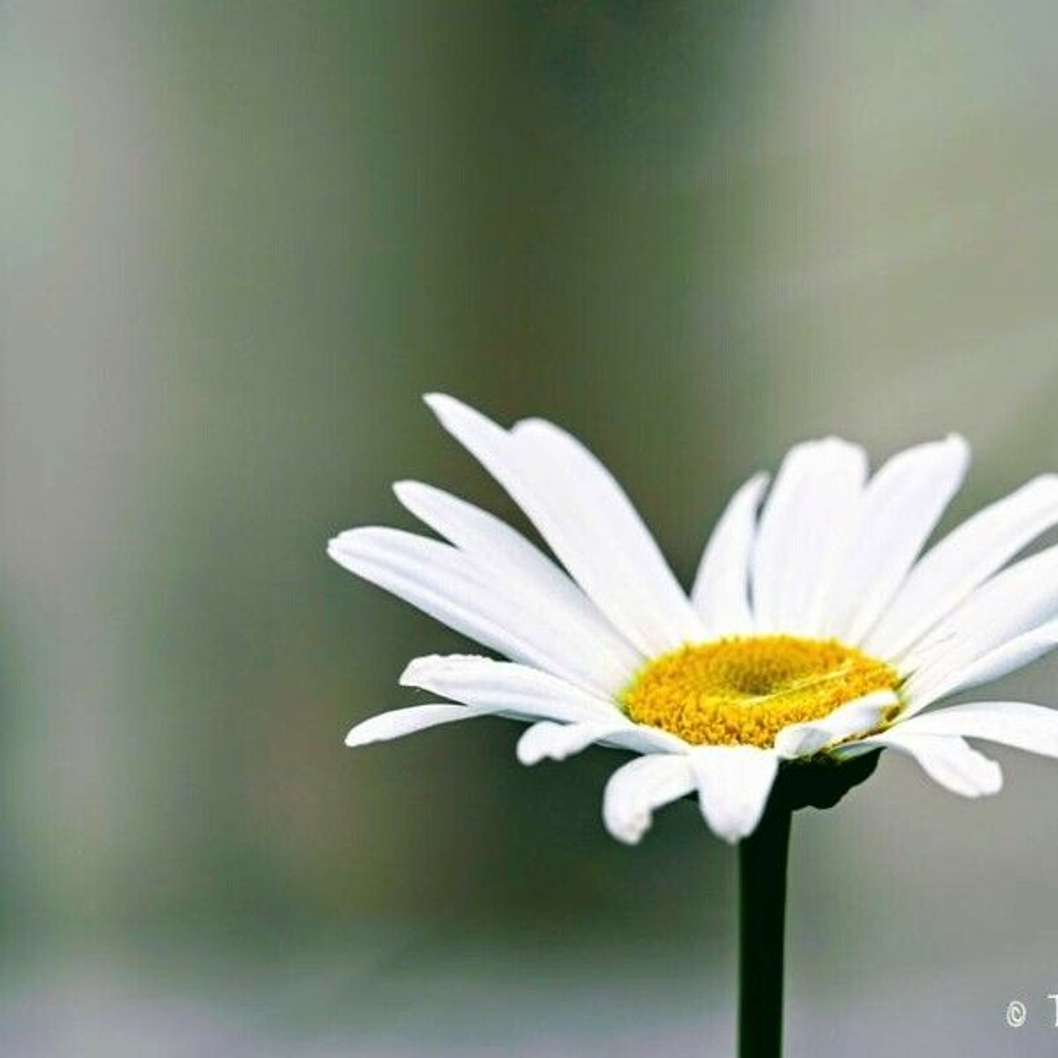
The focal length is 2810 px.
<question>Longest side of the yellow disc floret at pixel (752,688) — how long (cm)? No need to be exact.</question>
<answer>2 cm</answer>
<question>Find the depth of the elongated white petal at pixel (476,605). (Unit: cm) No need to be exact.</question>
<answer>20 cm</answer>
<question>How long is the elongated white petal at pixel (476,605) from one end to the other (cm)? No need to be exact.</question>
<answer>2 cm</answer>
